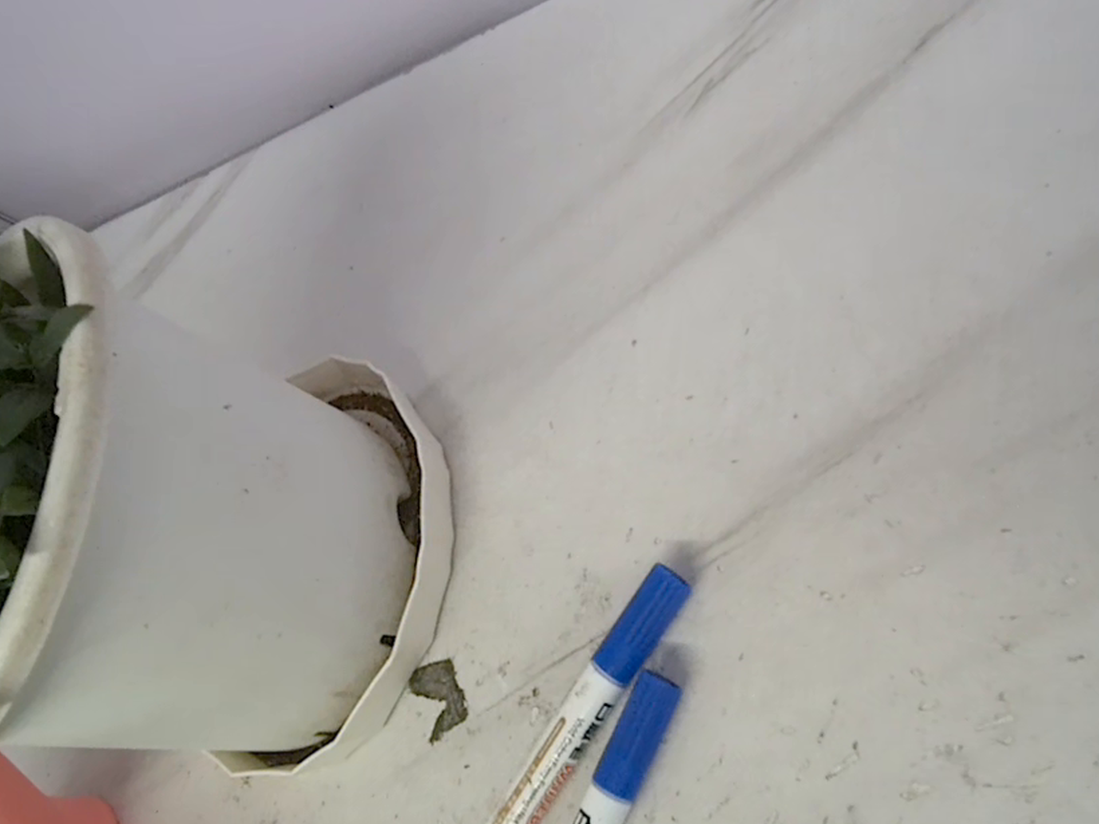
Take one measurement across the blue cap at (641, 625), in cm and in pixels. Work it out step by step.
Real size ≈ 3.5 cm
Opposite edges: (608, 677), (675, 574)
Apparent size = √((675 - 608)² + (677 - 574)²) = 123 px
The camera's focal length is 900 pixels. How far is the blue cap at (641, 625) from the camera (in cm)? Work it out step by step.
Distance from the camera = focal length · real size / apparent size = 900 · 3.5 / 123 = 25.6 cm
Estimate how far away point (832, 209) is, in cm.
27.1
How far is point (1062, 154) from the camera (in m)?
0.232
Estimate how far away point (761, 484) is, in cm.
26.5
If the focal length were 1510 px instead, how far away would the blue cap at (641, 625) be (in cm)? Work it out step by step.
Distance from the camera = focal length · real size / apparent size = 1510 · 3.5 / 123 = 43.0 cm
